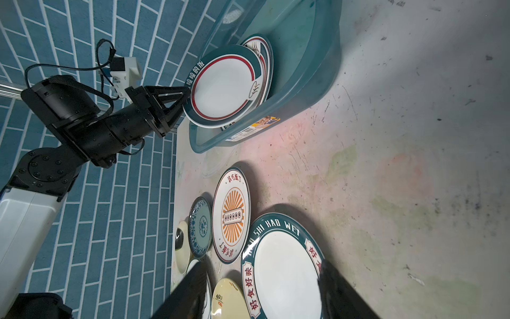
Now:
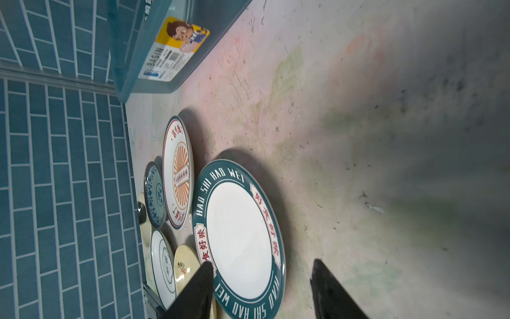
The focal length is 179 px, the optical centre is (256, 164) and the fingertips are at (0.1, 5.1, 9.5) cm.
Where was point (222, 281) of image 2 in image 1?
[265, 318]
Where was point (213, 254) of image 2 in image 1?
[258, 292]
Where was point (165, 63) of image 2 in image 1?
[240, 133]
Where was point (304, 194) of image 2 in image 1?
[353, 256]
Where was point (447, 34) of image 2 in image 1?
[466, 171]
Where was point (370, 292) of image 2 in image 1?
out of view
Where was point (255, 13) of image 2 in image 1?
[317, 112]
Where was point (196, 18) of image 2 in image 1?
[275, 113]
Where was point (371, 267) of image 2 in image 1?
out of view
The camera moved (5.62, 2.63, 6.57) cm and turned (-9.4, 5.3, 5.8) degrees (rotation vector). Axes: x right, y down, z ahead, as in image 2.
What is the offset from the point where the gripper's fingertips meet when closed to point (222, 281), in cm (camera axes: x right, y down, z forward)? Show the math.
Same point in image 1: (265, 318)
Lens distortion: small
With the camera's turn undone = (265, 318) rotated by (9.4, -5.3, -5.8) degrees = (261, 272)
Parallax in x = 261 − 222 = 39 px
Pixels from centre = 261 − 256 = 5 px
Depth = (focal length × move right − pixels from centre × move ahead) ÷ parallax = (179 × 5.62 − 5 × 6.57) ÷ 39 = (1005.98 − 32.85) ÷ 39 = 973.13 ÷ 39 = 25.0 cm
Right of the camera ≈ -4.8 cm
Down from the camera ≈ 15.1 cm
From the fingertips = (right, down, depth) − fingertips = (-4.8, 15.1, 25.0) − (0.1, 5.1, 9.5) = (-4.9, 10.0, 15.5) cm
Between the fingers? no
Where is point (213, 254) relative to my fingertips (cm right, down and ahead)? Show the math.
Same point in image 1: (258, 292)
Lens distortion: small
With the camera's turn undone = (258, 292) rotated by (9.4, -5.3, -5.8) degrees = (252, 252)
Parallax in x = 252 − 213 = 39 px
Pixels from centre = 252 − 256 = -4 px
Depth = (focal length × move right − pixels from centre × move ahead) ÷ parallax = (179 × 5.62 − (-4) × 6.57) ÷ 39 = (1005.98 − (-26.28)) ÷ 39 = 1032.26 ÷ 39 = 26.5 cm
Right of the camera ≈ -6.4 cm
Down from the camera ≈ 12.4 cm
From the fingertips = (right, down, depth) − fingertips = (-6.4, 12.4, 26.5) − (0.1, 5.1, 9.5) = (-6.5, 7.3, 17.0) cm
Between the fingers? no
